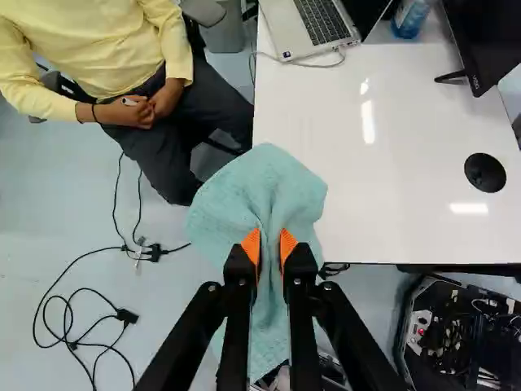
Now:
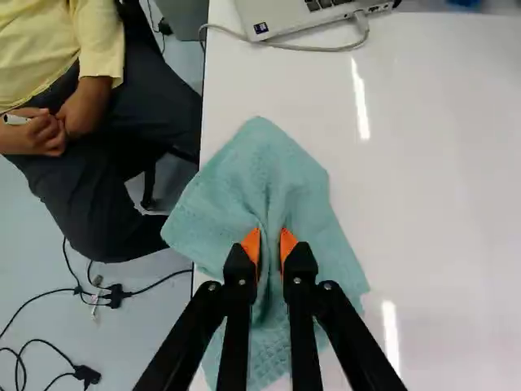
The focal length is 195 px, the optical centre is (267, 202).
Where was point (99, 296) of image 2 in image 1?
[142, 253]
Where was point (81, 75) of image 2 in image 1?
[168, 77]
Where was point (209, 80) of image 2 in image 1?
[258, 82]
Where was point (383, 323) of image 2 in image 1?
[340, 193]
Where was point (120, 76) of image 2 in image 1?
[191, 79]
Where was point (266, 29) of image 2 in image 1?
[289, 55]
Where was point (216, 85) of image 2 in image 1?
[261, 85]
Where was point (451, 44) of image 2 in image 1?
[393, 63]
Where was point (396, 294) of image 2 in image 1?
[348, 182]
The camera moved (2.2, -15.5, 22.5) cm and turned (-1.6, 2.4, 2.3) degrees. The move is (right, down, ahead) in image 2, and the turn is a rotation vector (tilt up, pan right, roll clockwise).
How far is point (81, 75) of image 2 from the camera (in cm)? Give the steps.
Same point in image 1: (168, 77)
Lens distortion: too large to triangulate
Depth ≈ 41.7 cm
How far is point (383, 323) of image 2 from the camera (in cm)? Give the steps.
Same point in image 1: (340, 193)
Lens distortion: small
With the camera's turn undone = (340, 193) rotated by (1.6, -2.4, -2.3) degrees = (330, 185)
Parallax in y = 185 - 323 = -138 px
Pixels from centre = 185 - 202 = -17 px
Depth = (focal length · move down - pixels from centre · move ahead) / parallax = (195 · (-15.5) - (-17) · 22.5) / (-138) = (-3022.5 - (-382.5)) / (-138) = -2640 / (-138) = 19.1 cm
